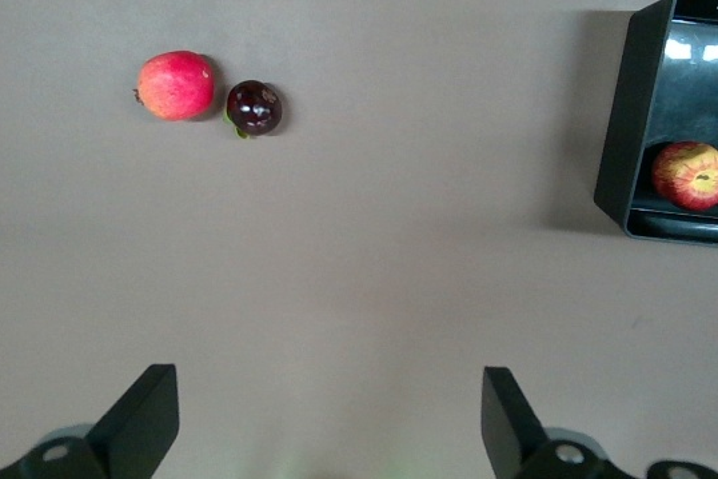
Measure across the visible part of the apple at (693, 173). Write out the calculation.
Real size ≈ 7.2 cm
Edges: (693, 142), (693, 210)
Apparent size = 210 - 142 = 68 px
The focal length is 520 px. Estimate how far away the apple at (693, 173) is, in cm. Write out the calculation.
Depth = focal length · real size / apparent size = 520 · 7.2 / 68 = 55.1 cm
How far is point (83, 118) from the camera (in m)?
0.611
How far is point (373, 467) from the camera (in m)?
0.702
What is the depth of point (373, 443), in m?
0.694
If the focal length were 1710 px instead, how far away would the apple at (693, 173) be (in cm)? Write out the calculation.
Depth = focal length · real size / apparent size = 1710 · 7.2 / 68 = 181.1 cm
